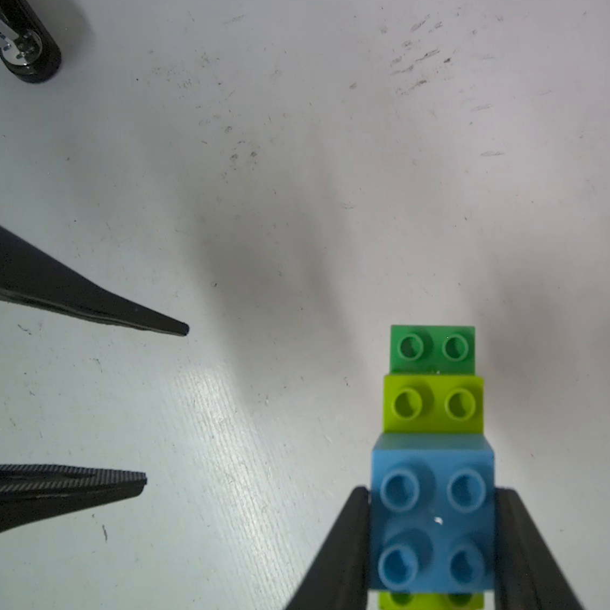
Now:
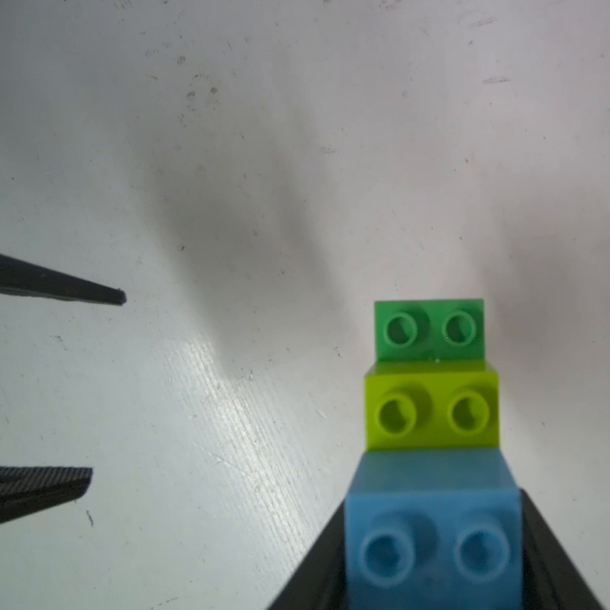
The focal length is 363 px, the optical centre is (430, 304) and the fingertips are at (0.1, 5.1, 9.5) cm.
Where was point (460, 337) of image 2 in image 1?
[456, 354]
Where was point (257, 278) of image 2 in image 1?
[279, 313]
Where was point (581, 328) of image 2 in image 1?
[566, 367]
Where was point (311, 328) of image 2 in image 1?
[323, 360]
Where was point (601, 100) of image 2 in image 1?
[581, 172]
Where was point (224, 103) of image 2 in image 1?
[261, 165]
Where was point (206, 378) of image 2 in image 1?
[225, 402]
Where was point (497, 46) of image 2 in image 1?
[493, 126]
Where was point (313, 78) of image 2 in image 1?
[338, 147]
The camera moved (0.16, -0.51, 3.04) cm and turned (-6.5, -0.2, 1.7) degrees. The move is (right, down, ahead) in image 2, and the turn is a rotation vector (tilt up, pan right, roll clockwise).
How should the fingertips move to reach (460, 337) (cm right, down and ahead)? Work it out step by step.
Same point in image 1: (456, 354)
Lens distortion: small, but non-square pixels can throw off triangulation
Depth by eye ≈ 9.6 cm
Right of the camera = (x - centre x) · depth / focal length = (460 - 430) · 9.6 / 363 = 0.8 cm
Down from the camera = (y - centre y) · depth / focal length = (337 - 304) · 9.6 / 363 = 0.9 cm
From the fingertips = (right, down, depth) - fingertips = (0.8, 0.9, 9.6) - (0.1, 5.1, 9.5) = (0.7, -4.2, 0.1) cm
Would closing now pinch that exact spot? no
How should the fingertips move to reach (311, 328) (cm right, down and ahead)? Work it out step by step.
Same point in image 1: (323, 360)
Lens distortion: small, but non-square pixels can throw off triangulation
Depth by eye ≈ 23.8 cm
Right of the camera = (x - centre x) · depth / focal length = (311 - 430) · 23.8 / 363 = -7.8 cm
Down from the camera = (y - centre y) · depth / focal length = (328 - 304) · 23.8 / 363 = 1.6 cm
From the fingertips = (right, down, depth) - fingertips = (-7.8, 1.6, 23.8) - (0.1, 5.1, 9.5) = (-7.9, -3.5, 14.3) cm
Would closing now pinch that exact spot? no
